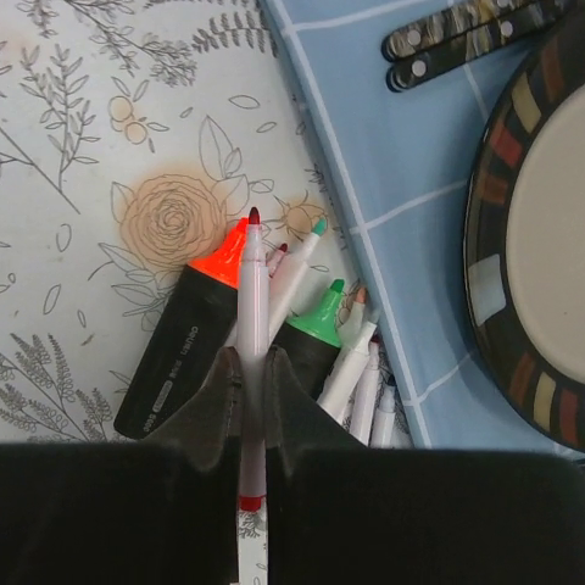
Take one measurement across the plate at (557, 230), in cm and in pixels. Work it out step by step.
Actual span ≈ 18.3 cm
Opposite edges: (557, 26), (557, 440)
Apparent span = 440 - 26 = 414 px
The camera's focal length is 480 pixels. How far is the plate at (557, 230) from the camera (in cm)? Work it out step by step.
Depth = focal length × actual span / apparent span = 480 × 18.3 / 414 = 21.2 cm
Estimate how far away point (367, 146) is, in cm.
20.0
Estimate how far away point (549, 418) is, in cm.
22.5
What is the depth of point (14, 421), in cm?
19.0
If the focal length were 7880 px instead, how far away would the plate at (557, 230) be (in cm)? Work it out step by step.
Depth = focal length × actual span / apparent span = 7880 × 18.3 / 414 = 348.3 cm
